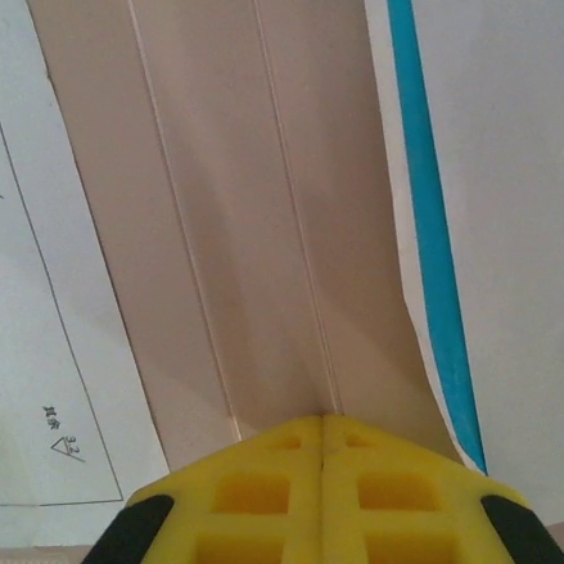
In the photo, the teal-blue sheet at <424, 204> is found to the right of the gripper.
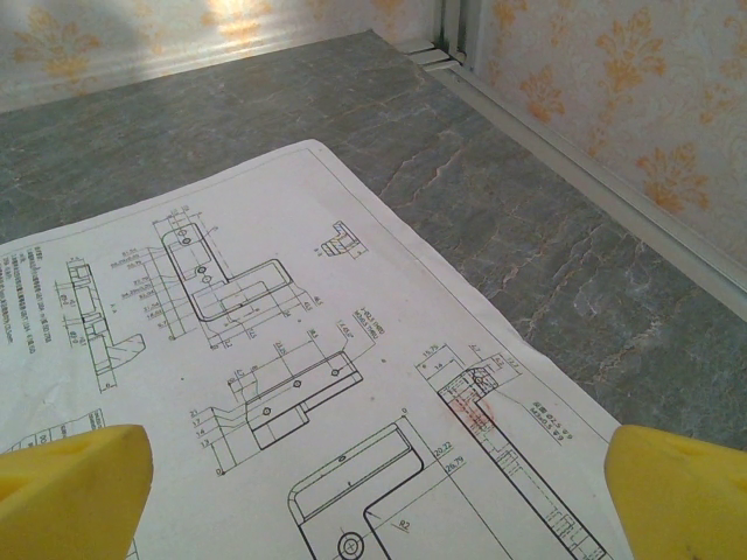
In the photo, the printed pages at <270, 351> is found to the left of the gripper.
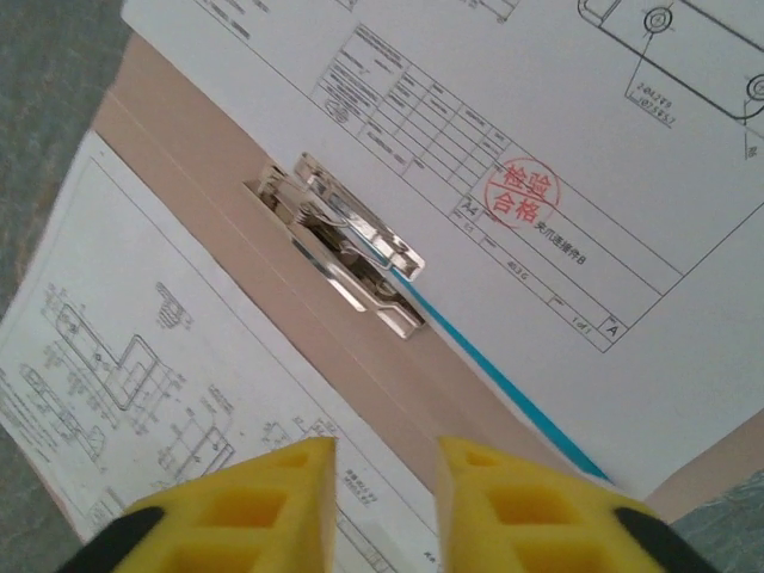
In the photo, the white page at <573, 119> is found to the right of the gripper.
